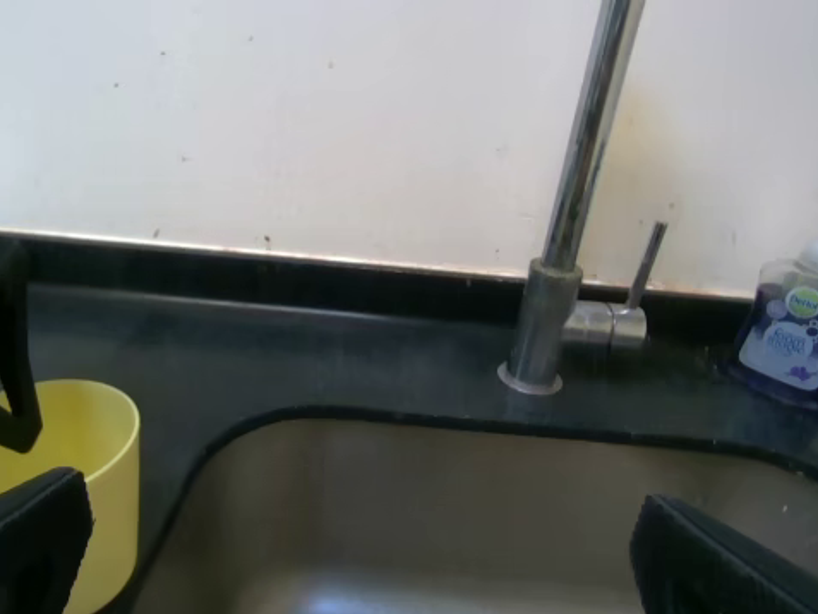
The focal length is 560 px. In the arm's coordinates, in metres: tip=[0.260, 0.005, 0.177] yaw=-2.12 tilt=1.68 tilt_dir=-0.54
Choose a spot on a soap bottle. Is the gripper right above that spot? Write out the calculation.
Soap bottle: at (801, 335)
Spot straight below the gripper: below the picture
Gap right in the picture ≈ 0.287 m
Gap up in the picture ≈ 0.281 m
Picture right, in the arm's axes = (cos(yaw), sin(yaw)) = (cos(-2.12), sin(-2.12)) = (-0.522, -0.853)
Picture up, in the arm's axes = (-sin(yaw), cos(yaw)) = (0.853, -0.522)
Move = gap right × picture right + gap up × picture up = 0.287 × (-0.522, -0.853) + 0.281 × (0.853, -0.522) = (0.090, -0.391) m
Target = tip + move = (0.260, 0.005) + (0.090, -0.391) = (0.350, -0.386) m
Distance to move = √(0.090² + (-0.391)²) = 0.401 m
Lined up (within 0.02 m)? 0.401 ≥ 0.02, so no
